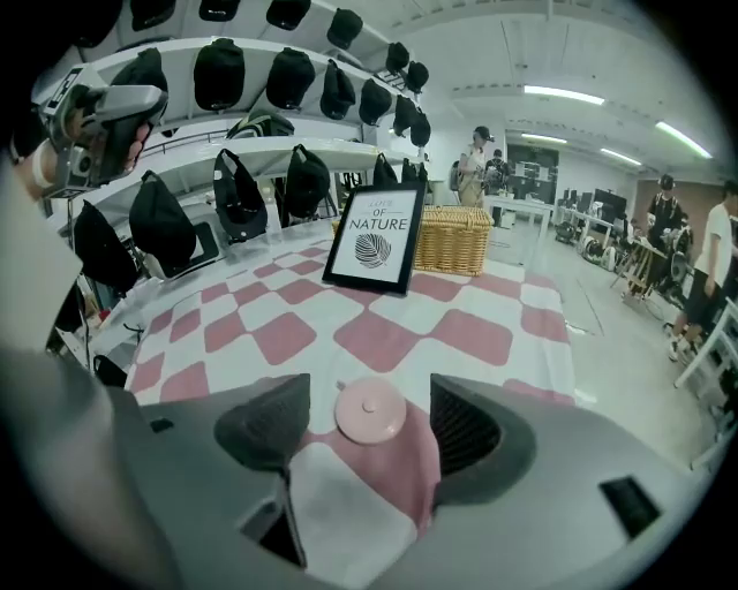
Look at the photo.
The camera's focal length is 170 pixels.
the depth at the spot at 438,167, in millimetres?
3536
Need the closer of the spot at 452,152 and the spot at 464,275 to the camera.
spot at 464,275
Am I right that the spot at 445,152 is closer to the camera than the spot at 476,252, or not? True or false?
False.
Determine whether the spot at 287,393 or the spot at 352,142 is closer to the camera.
spot at 287,393
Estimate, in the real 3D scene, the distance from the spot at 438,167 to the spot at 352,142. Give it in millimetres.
4192
